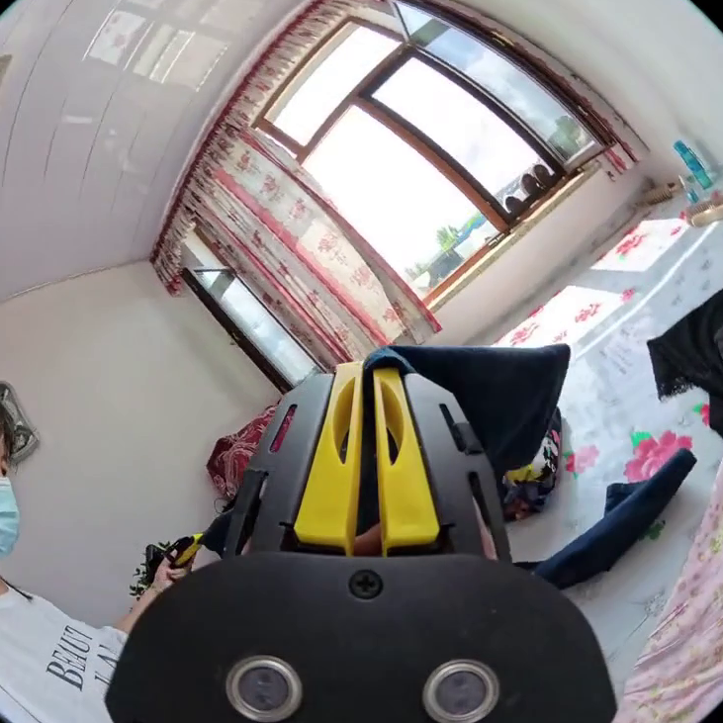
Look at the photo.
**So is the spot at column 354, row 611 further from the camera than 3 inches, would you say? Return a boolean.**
False

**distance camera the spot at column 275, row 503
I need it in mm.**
63

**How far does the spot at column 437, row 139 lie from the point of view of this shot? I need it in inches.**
59.3

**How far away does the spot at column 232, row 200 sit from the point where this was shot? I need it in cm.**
192.2

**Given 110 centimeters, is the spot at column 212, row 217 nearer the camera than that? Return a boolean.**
False

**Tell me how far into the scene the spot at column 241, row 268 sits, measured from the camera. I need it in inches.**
86.2

